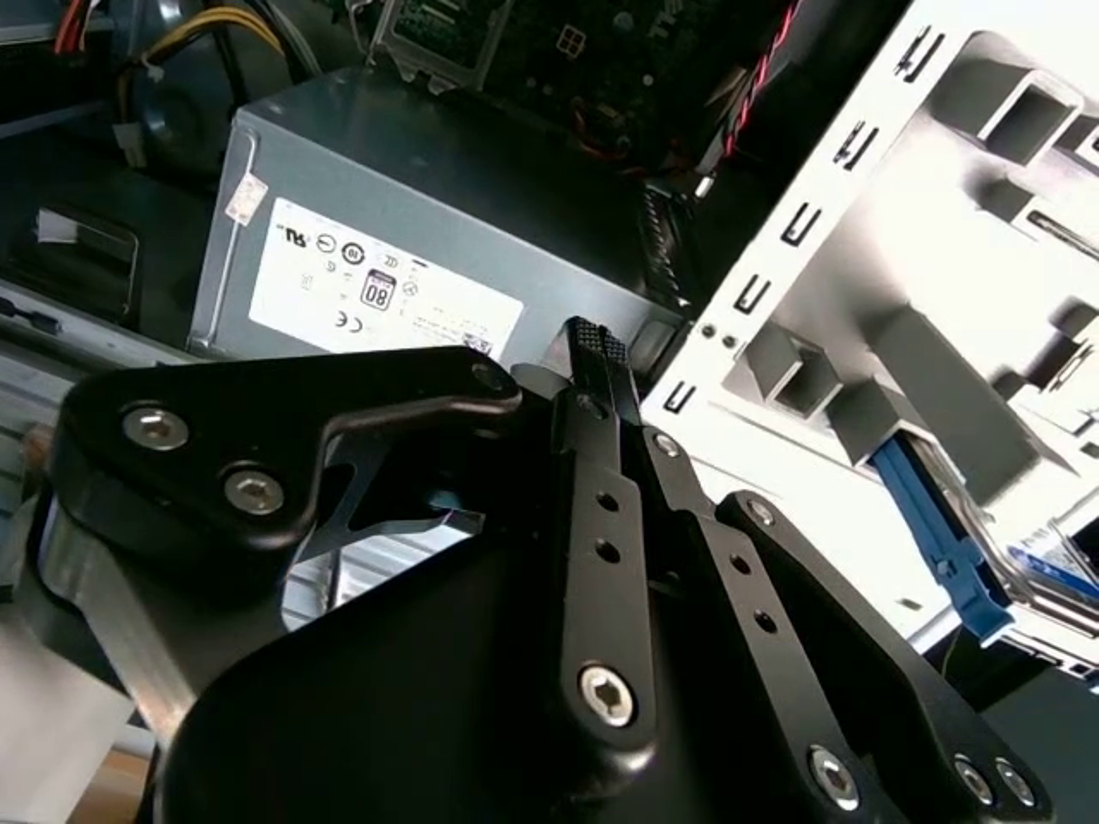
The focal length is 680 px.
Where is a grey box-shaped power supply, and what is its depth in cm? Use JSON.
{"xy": [395, 215], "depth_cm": 19.4}
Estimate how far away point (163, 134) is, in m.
0.327
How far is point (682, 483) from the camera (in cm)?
11.8
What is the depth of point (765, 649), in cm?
7.9
